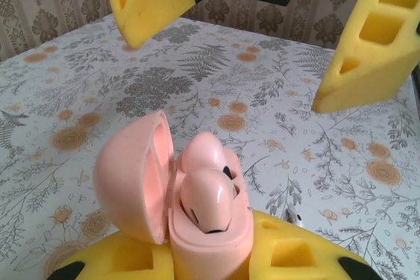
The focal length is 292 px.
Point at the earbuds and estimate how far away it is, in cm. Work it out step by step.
Pixel: (206, 198)
Edge pixels: (202, 232), (210, 168)
Apparent size = sqrt((210 - 202)^2 + (232 - 168)^2) = 64 px
Real size: about 1.4 cm
Depth = focal length * real size / apparent size = 292 * 1.4 / 64 = 6.4 cm
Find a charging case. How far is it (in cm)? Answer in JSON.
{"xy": [214, 249], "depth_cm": 6.1}
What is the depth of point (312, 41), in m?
0.700
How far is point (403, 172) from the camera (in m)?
0.356
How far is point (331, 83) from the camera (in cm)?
9.5
